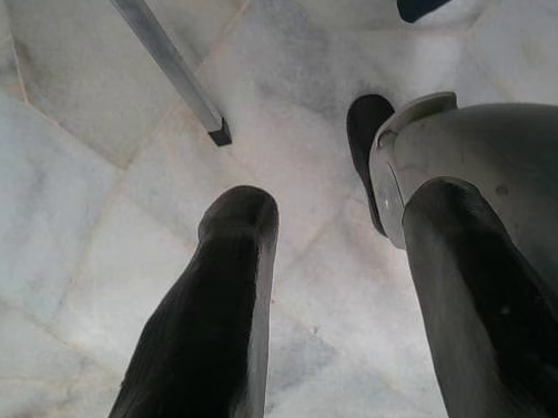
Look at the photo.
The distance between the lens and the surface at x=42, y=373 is 0.718 m.
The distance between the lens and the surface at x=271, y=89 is 0.581 m.
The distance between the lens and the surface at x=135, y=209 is 0.642 m.
